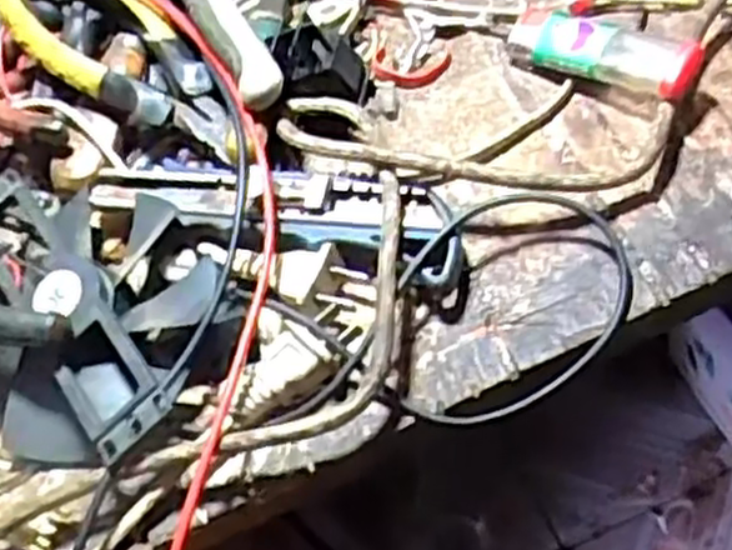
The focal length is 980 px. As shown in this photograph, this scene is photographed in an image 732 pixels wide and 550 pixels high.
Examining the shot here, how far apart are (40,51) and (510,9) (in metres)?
0.20

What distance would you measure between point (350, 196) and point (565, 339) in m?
0.10

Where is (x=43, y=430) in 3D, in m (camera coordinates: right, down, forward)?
(-0.118, 0.058, 0.370)

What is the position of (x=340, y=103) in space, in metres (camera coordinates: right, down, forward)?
(-0.010, -0.070, 0.409)

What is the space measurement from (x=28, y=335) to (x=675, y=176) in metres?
0.24

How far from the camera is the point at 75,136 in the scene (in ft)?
1.42

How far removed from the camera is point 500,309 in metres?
0.35

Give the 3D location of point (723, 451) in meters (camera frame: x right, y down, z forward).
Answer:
(0.435, 0.214, 1.140)

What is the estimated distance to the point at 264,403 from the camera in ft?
1.13

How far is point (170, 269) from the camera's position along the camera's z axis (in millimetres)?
385

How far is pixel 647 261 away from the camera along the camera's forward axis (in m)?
0.35

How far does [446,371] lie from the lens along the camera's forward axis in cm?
34.7

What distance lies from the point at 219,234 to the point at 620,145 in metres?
0.16

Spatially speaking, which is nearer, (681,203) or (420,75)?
(681,203)

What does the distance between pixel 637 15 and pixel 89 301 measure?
9.97 inches

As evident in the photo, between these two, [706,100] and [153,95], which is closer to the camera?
[706,100]

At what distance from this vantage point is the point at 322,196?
1.268 feet

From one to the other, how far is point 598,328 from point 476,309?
0.05 m

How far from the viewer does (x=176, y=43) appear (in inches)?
17.28

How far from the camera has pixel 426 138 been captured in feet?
1.34

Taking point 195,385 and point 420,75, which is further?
point 420,75
